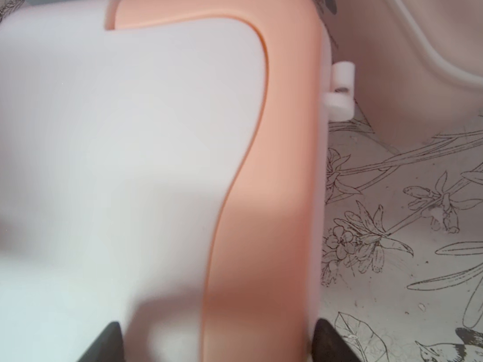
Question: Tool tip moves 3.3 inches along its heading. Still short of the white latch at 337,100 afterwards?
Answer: Nope

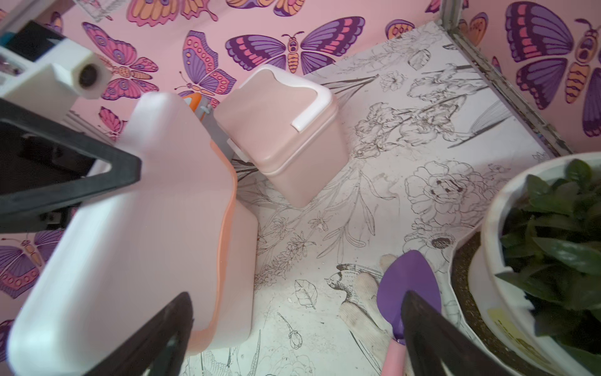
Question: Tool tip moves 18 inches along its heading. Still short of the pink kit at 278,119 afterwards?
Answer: Nope

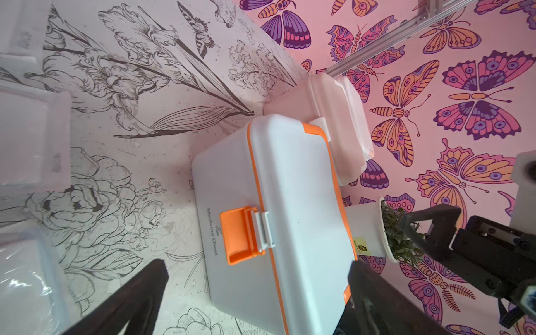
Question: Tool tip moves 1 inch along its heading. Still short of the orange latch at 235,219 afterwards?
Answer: Yep

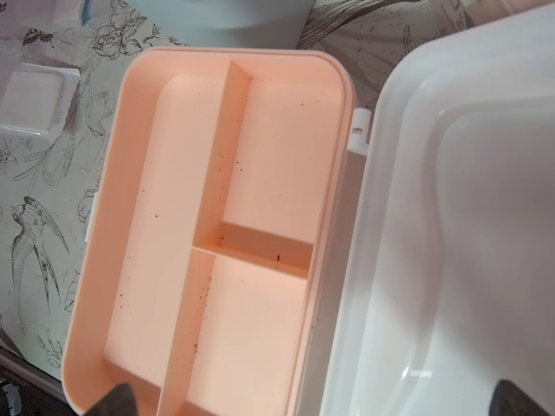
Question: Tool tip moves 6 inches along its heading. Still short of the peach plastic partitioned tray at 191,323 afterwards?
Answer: Nope

